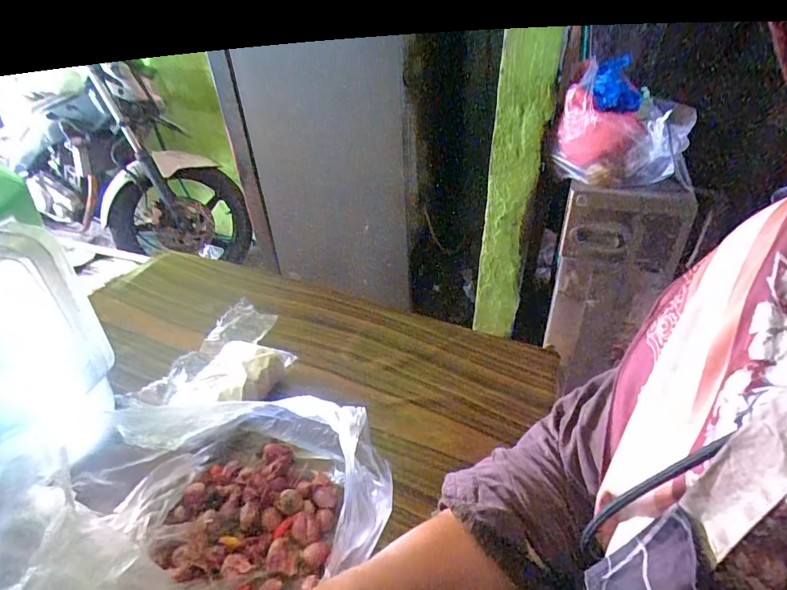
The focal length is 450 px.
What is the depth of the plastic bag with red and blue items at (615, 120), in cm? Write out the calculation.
Edges: (556, 122), (696, 122)
Real size ~ 28.1 cm
Apparent size = 696 - 556 = 140 px
Distance from the camera = focal length * real size / apparent size = 450 * 28.1 / 140 = 90.3 cm
